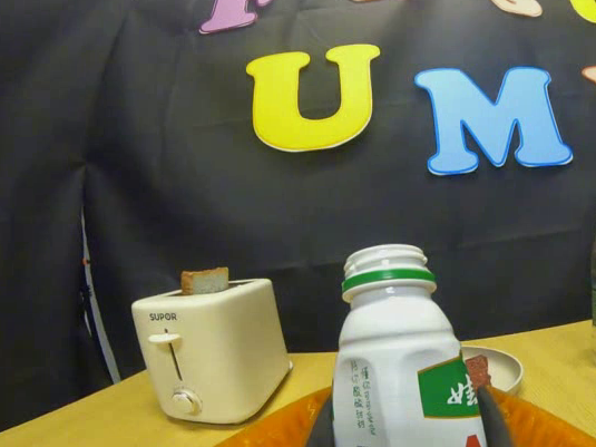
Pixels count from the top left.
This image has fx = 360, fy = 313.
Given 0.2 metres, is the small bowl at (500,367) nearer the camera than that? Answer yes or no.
no
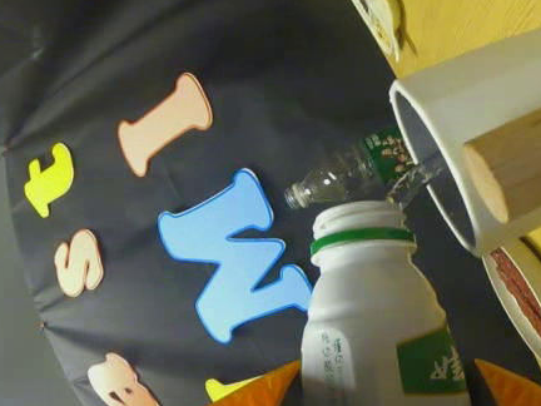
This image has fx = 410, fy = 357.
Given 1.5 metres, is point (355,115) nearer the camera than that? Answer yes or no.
yes
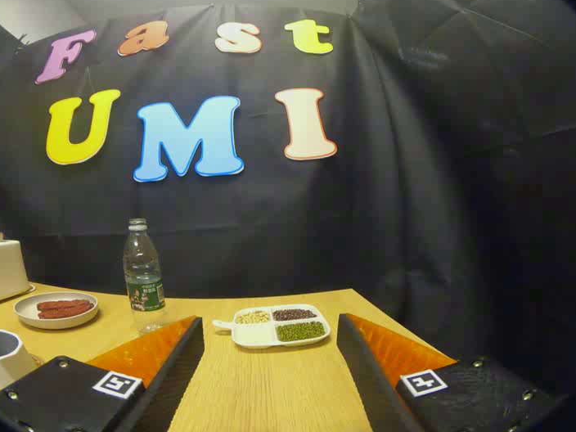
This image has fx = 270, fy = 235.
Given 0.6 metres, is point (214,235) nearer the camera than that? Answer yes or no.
no
